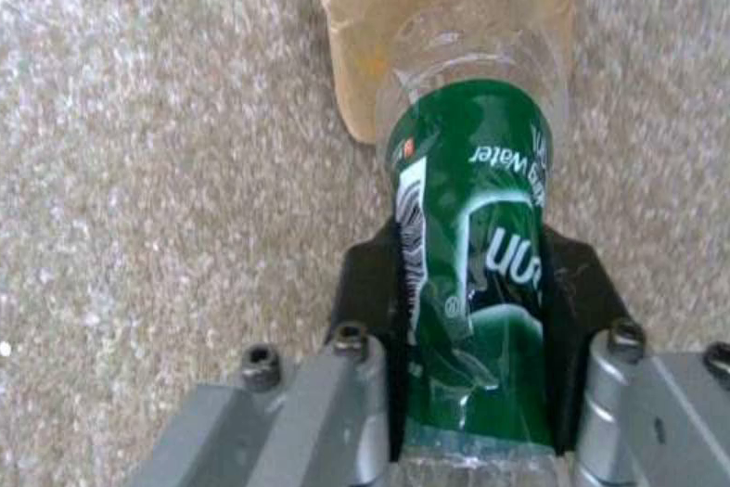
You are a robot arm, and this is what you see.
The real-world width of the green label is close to 3.3 centimeters.
